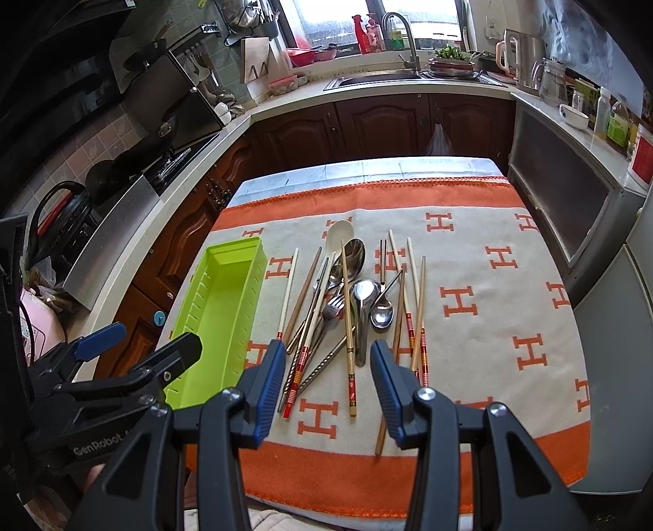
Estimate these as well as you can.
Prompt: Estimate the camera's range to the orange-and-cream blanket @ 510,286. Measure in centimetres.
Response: 27.6 cm.

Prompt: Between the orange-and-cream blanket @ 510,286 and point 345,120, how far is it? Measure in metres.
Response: 0.860 m.

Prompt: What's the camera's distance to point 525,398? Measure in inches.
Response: 7.5 in.

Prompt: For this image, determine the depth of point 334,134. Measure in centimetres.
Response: 88.6 cm.

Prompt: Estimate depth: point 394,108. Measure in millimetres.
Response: 753 mm.

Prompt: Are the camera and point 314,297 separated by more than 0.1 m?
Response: Yes.

